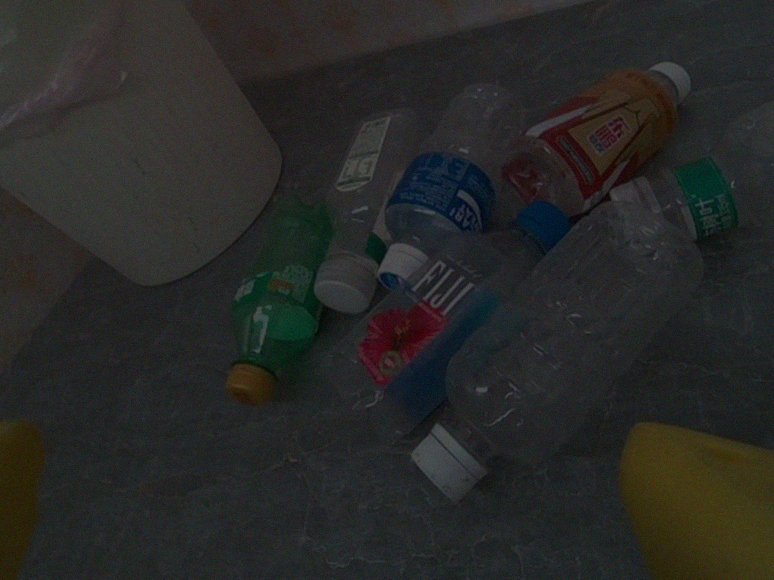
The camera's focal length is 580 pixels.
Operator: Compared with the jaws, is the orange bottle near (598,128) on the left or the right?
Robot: Right
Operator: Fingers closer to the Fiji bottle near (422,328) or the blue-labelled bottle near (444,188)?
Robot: The Fiji bottle
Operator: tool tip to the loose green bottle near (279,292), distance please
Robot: Around 291mm
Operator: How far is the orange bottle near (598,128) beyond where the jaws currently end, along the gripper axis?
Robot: Around 250mm
